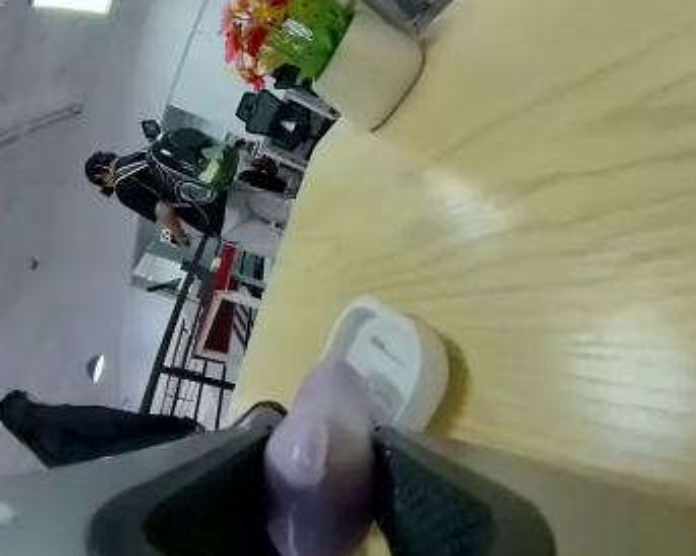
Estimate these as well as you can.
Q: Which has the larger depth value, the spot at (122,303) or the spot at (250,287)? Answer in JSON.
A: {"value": "spot at (122,303)"}
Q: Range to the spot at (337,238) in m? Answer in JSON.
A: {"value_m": 0.29}
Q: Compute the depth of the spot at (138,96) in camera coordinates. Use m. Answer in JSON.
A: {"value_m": 3.17}
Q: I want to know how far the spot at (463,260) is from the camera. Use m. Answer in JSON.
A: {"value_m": 0.14}
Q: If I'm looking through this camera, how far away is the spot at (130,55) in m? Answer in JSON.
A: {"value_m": 2.85}
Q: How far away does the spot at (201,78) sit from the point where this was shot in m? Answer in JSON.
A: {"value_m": 3.26}
